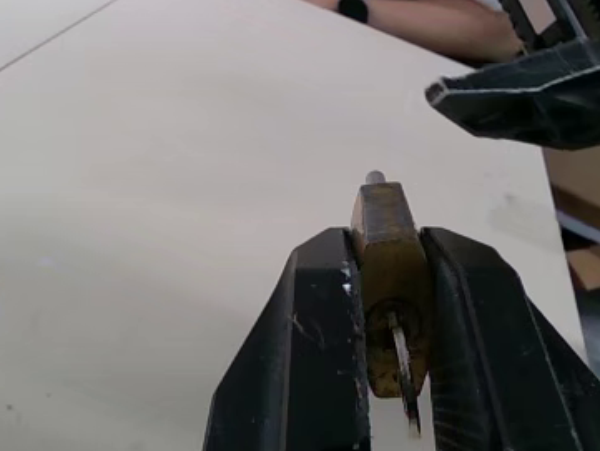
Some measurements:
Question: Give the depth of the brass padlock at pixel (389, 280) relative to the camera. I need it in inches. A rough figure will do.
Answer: I'd estimate 3 in.

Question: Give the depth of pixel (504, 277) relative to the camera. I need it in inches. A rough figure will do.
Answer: I'd estimate 3 in.

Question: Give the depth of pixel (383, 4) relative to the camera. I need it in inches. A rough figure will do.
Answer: I'd estimate 29 in.

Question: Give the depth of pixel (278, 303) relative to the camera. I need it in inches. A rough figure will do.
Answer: I'd estimate 3 in.

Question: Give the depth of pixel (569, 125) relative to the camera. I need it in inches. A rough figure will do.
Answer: I'd estimate 5 in.

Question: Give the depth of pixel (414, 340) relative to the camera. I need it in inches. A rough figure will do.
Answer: I'd estimate 3 in.

